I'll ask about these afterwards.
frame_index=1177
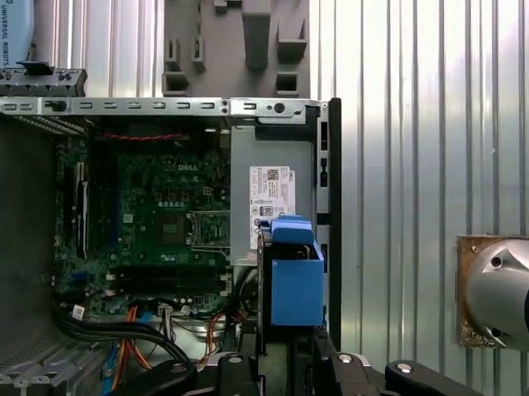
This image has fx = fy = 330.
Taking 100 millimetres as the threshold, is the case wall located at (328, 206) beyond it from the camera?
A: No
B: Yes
B
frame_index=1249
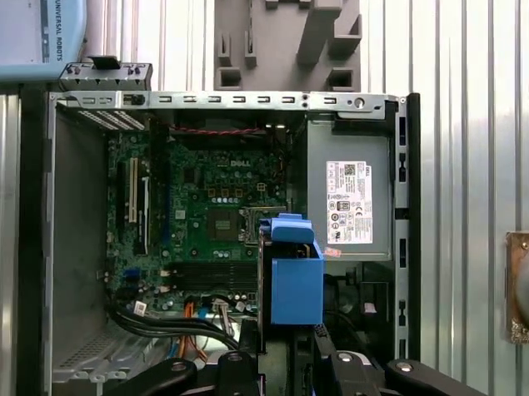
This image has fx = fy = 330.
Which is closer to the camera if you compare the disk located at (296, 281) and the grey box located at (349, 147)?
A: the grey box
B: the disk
B
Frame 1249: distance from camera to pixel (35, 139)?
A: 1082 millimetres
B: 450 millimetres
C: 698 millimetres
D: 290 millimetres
D
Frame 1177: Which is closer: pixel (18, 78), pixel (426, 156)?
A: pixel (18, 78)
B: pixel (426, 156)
A
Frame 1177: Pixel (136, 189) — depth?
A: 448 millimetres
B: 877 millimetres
A
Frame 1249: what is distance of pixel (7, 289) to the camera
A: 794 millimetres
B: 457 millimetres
B
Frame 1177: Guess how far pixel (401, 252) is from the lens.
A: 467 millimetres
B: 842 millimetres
A
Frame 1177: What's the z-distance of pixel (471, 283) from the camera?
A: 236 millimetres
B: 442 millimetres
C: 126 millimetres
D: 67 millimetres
B
